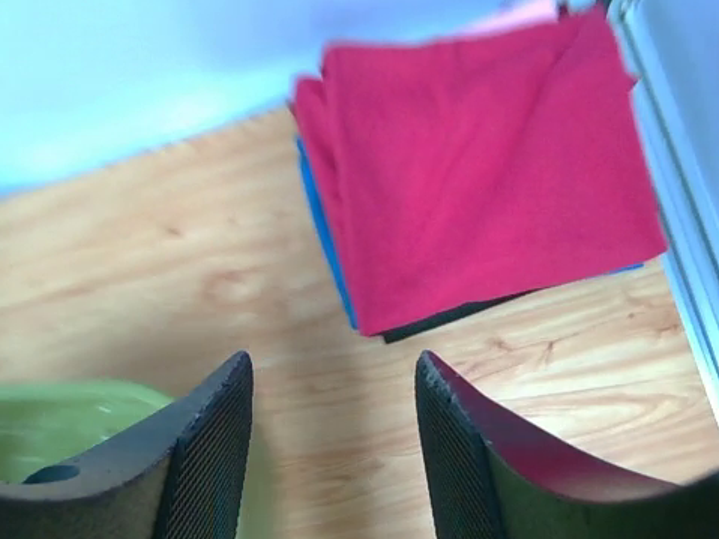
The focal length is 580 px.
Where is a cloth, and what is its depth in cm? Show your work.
Location: (481, 171)
Endpoints: (322, 198), (631, 116)
Span in the image = √((631 − 322)² + (198 − 116)²) = 320 px
True span ≈ 22.2 cm
Distance = focal length × true span ÷ span in the image = 580 × 22.2 ÷ 320 = 40.2 cm
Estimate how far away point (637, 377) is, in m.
0.453
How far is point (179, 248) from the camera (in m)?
0.540
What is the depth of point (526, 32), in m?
0.435
